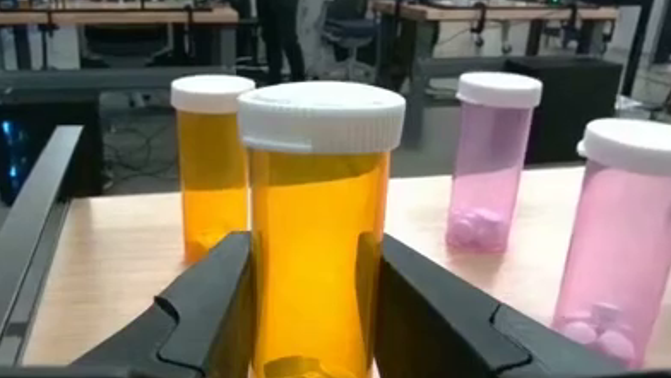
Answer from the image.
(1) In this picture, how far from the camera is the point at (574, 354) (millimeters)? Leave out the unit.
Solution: 66
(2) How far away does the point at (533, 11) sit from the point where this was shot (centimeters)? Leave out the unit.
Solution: 321
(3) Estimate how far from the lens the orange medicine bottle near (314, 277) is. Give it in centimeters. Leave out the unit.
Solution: 9
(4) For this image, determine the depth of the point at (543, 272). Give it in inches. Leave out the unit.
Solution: 8
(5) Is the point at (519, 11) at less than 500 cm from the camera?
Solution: Yes
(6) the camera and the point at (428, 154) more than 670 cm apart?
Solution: No
